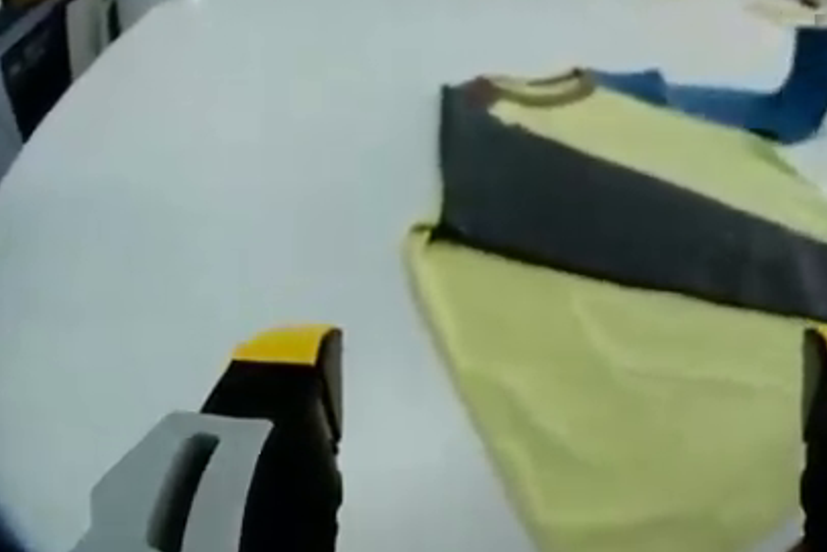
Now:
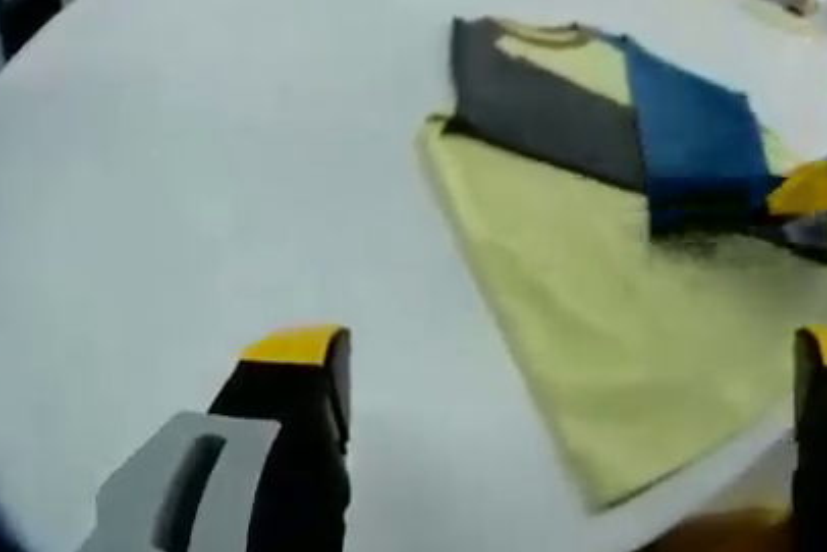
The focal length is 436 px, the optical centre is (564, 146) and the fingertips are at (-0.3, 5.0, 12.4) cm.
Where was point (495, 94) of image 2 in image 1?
[486, 184]
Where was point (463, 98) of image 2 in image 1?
[449, 199]
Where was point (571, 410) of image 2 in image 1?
out of view
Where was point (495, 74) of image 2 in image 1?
[486, 157]
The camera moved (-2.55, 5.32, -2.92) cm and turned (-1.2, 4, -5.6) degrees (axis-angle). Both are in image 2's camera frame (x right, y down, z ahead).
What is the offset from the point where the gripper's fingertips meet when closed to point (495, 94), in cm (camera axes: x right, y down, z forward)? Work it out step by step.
Match in image 1: (486, 184)
Lens distortion: small
Corrected for the turn = (486, 184) rotated by (1.2, -4, 5.6) degrees = (451, 166)
Parallax in y = 166 - 94 = 72 px
Pixels from centre = 166 - 146 = 20 px
Depth = (focal length * move down - pixels from centre * move ahead) / parallax = (436 * 5.32 - 20 * (-2.92)) / 72 = (2319.52 - (-58.4)) / 72 = 2377.92 / 72 = 33.0 cm
Right of the camera = (x - centre x) * depth / focal length = (495 - 564) * 33.0 / 436 = -5.2 cm
Down from the camera = (y - centre y) * depth / focal length = (94 - 146) * 33.0 / 436 = -3.9 cm
Offset = (right, down, depth) - fingertips = (-5.2, -3.9, 33.0) - (-0.3, 5.0, 12.4) = (-4.9, -8.9, 20.6) cm
Between the fingers? no
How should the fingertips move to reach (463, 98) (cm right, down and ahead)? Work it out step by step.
Match in image 1: (449, 199)
Lens distortion: small
Corrected for the turn = (449, 199) rotated by (1.2, -4, 5.6) degrees = (412, 178)
Parallax in y = 178 - 98 = 80 px
Pixels from centre = 178 - 146 = 32 px
Depth = (focal length * move down - pixels from centre * move ahead) / parallax = (436 * 5.32 - 32 * (-2.92)) / 80 = (2319.52 - (-93.44)) / 80 = 2412.96 / 80 = 30.2 cm
Right of the camera = (x - centre x) * depth / focal length = (463 - 564) * 30.2 / 436 = -7.0 cm
Down from the camera = (y - centre y) * depth / focal length = (98 - 146) * 30.2 / 436 = -3.3 cm
Offset = (right, down, depth) - fingertips = (-7.0, -3.3, 30.2) - (-0.3, 5.0, 12.4) = (-6.7, -8.3, 17.8) cm
Between the fingers? no
